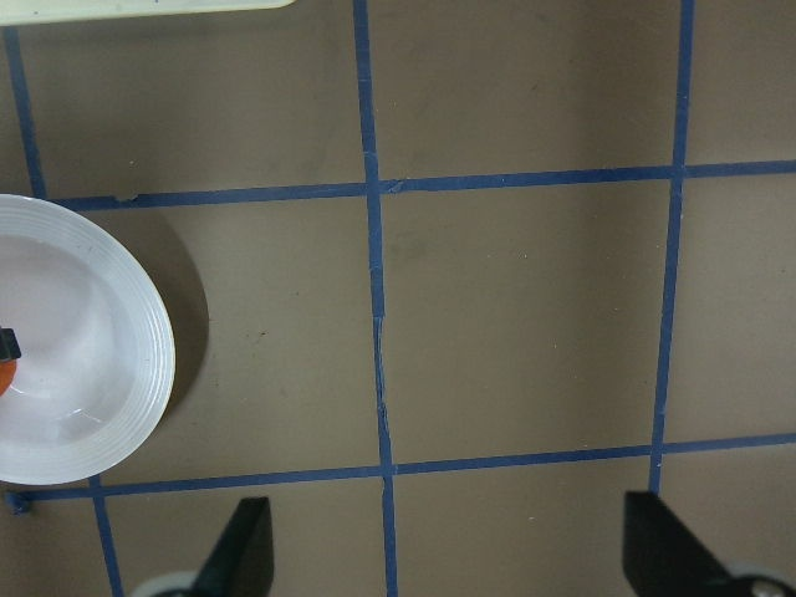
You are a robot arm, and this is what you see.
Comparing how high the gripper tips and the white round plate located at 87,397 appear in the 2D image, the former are lower.
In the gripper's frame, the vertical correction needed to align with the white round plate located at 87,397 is 1.9 in down.
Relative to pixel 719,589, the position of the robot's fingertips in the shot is higher.
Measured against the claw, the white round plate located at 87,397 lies left.
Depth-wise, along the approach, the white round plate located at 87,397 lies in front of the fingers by 11.5 in.
